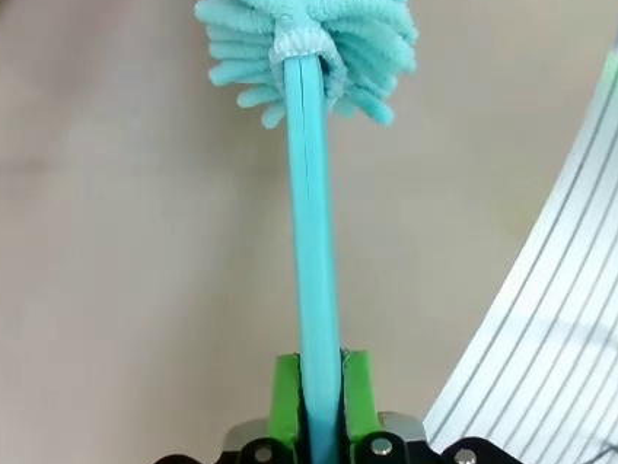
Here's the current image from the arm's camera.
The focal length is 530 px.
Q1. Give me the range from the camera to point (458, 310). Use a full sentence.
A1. The distance between the lens and point (458, 310) is 14.3 inches.

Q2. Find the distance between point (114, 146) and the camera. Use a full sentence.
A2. Point (114, 146) appears at a camera distance of 12.5 inches.

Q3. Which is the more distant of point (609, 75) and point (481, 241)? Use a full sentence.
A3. Measured from the camera, the farther of point (609, 75) and point (481, 241) is point (609, 75).

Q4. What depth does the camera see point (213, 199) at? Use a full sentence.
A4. The camera depth at point (213, 199) is 13.0 inches.

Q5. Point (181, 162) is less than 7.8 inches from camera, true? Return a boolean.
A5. false

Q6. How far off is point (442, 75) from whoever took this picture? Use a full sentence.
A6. In this image, the depth of point (442, 75) is roughly 14.0 inches.

